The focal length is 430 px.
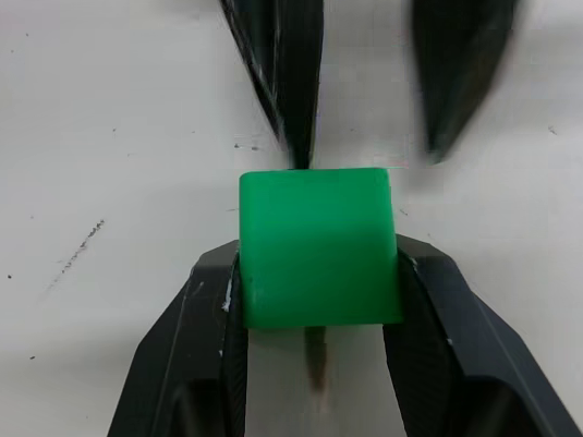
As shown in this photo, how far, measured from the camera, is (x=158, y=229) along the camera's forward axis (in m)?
0.107

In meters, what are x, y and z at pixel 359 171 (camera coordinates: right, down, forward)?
(0.013, -0.009, 0.084)

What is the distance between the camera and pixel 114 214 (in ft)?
0.354

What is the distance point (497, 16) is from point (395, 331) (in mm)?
61

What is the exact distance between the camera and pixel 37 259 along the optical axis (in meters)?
0.103

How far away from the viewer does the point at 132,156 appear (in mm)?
114

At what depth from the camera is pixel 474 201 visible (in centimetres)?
11.4

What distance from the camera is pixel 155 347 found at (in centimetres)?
6.3

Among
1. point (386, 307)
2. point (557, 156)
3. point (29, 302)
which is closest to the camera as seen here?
point (386, 307)

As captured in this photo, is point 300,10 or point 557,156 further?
point 557,156

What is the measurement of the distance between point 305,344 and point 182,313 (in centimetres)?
3.7

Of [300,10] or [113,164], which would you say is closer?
[300,10]

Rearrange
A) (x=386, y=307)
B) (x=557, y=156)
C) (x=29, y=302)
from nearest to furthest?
(x=386, y=307) < (x=29, y=302) < (x=557, y=156)

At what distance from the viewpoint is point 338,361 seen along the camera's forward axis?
3.68 inches

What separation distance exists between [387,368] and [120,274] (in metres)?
0.066

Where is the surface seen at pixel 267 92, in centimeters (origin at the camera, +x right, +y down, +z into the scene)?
(-0.5, -2.6, 8.8)

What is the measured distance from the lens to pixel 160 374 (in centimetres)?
6.0

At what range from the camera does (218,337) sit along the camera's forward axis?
63 millimetres

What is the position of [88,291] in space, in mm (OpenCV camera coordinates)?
(-49, 18, 101)

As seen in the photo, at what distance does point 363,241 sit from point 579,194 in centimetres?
7.6

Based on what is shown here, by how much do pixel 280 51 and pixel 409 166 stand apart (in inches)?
2.00

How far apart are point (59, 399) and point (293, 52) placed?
89 millimetres

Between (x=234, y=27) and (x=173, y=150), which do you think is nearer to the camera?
(x=234, y=27)
